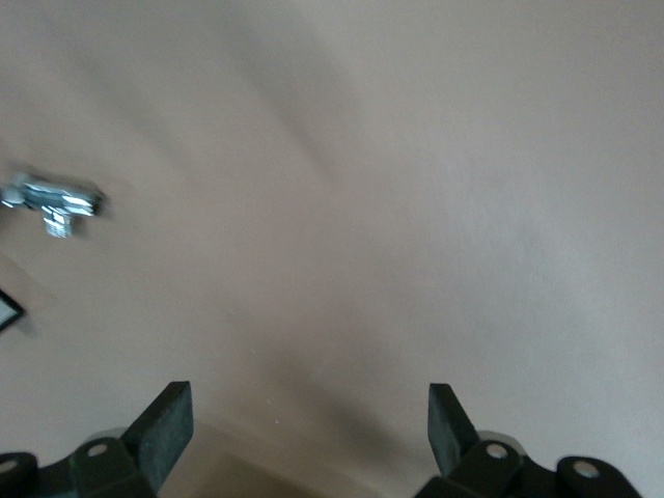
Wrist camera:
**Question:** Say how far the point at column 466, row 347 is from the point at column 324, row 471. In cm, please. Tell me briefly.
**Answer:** Roughly 20.6 centimeters in a straight line.

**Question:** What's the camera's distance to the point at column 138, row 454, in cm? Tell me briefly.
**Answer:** Close to 11.4 centimeters.

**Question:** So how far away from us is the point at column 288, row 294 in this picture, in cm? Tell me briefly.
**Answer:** Maybe 32.1 centimeters.

